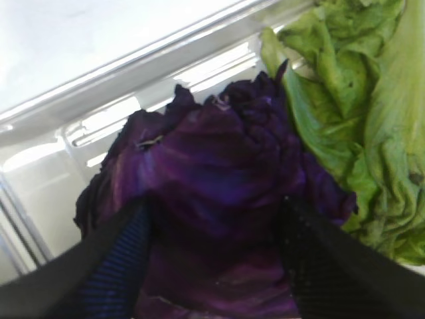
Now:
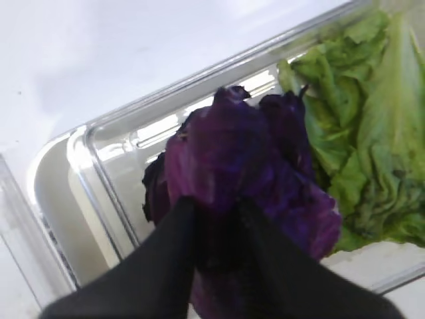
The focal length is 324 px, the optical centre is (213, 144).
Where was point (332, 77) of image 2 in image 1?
[333, 52]
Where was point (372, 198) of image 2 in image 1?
[384, 212]
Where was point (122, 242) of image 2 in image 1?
hidden
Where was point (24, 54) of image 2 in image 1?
out of view
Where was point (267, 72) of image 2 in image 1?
[246, 44]
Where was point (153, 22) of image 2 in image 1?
out of view
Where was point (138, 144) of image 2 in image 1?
[75, 142]
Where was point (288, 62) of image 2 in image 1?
[275, 31]
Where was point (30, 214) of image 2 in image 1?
out of view
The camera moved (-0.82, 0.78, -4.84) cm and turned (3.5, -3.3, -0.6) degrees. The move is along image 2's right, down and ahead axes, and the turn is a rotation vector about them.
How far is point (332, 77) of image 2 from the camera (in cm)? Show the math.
Same point in image 1: (333, 52)
Lens distortion: small
With the camera's turn undone = (333, 52) rotated by (-3.5, 3.3, 0.6) degrees = (354, 73)
Disparity in x = 354 − 332 = 22 px
Pixels from centre = 354 − 213 = 141 px
Depth = (focal length × move right − pixels from centre × move ahead) ÷ disparity = (324 × (-0.82) − 141 × (-4.84)) ÷ 22 = (-265.68 − (-682.44)) ÷ 22 = 416.76 ÷ 22 = 18.9 cm
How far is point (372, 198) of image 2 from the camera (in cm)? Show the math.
Same point in image 1: (384, 212)
Lens distortion: small
With the camera's turn undone = (384, 212) rotated by (-3.5, 3.3, 0.6) degrees = (411, 238)
Disparity in y = 238 − 198 = 40 px
Pixels from centre = 238 − 144 = 94 px
Depth = (focal length × move down − pixels from centre × move ahead) ÷ disparity = (324 × 0.78 − 94 × (-4.84)) ÷ 40 = (252.72 − (-454.96)) ÷ 40 = 707.68 ÷ 40 = 17.7 cm
